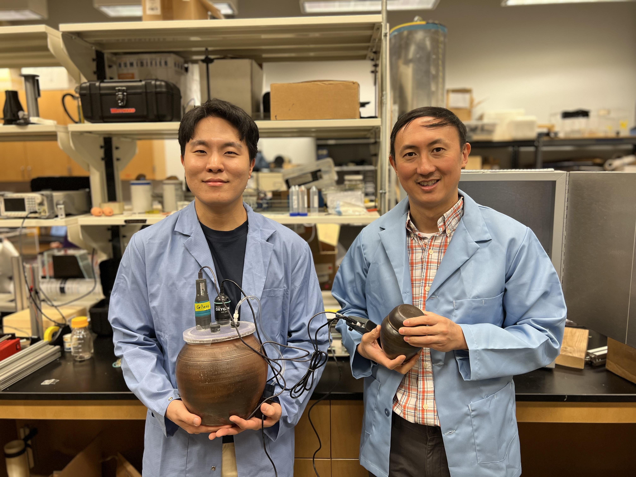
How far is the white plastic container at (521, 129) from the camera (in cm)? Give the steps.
Endpoints: (506, 127), (536, 127)
Physical size ≈ 32.4 cm
Apparent size = 536 - 506 = 30 px
Focal length ≈ 400 px
Distance from the camera = focal length * physical size / apparent size = 400 * 32.4 / 30 = 432.0 cm
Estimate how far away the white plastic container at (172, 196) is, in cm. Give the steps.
Endpoints: (173, 177), (175, 210)
Physical size ≈ 17.1 cm
Apparent size = sqrt((175 - 173)^2 + (210 - 177)^2) = 33 px
Distance from the camera = focal length * physical size / apparent size = 400 * 17.1 / 33 = 207.3 cm
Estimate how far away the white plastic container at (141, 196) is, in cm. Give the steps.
Endpoints: (140, 180), (142, 212)
Physical size ≈ 16.4 cm
Apparent size = sqrt((142 - 140)^2 + (212 - 180)^2) = 32 px
Distance from the camera = focal length * physical size / apparent size = 400 * 16.4 / 32 = 205.0 cm
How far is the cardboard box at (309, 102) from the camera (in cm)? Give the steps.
Endpoints: (270, 101), (359, 99)
Physical size ≈ 39.1 cm
Apparent size = sqrt((359 - 270)^2 + (101 - 99)^2) = 89 px
Distance from the camera = focal length * physical size / apparent size = 400 * 39.1 / 89 = 175.7 cm
